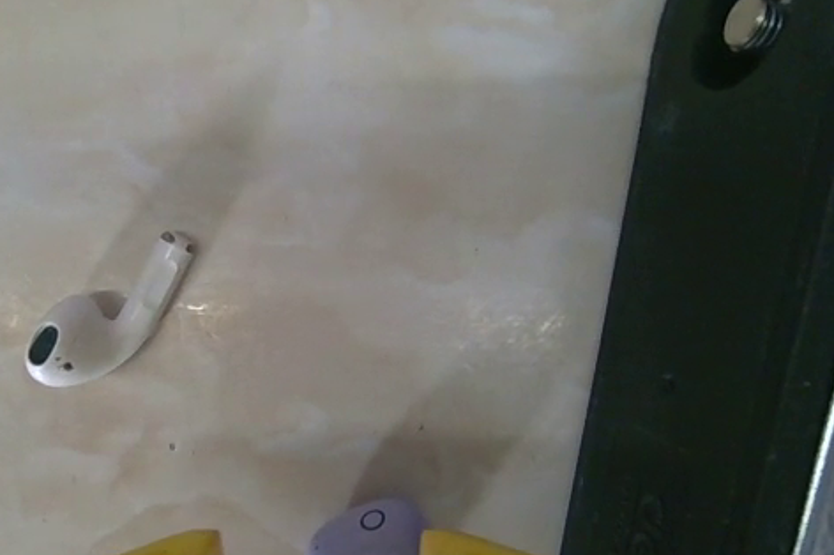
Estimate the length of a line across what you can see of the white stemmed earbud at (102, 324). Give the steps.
True span ≈ 3.0 cm
Edge pixels: (29, 374), (188, 268)
Apparent span = √((188 - 29)² + (374 - 268)²) = 191 px
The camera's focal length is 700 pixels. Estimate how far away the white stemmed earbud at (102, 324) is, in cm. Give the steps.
Depth = focal length · true span / apparent span = 700 · 3.0 / 191 = 11.0 cm
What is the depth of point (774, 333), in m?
0.085
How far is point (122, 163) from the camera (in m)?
0.121
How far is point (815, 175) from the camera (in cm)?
8.1
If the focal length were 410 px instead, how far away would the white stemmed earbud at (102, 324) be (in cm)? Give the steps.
Depth = focal length · true span / apparent span = 410 · 3.0 / 191 = 6.4 cm
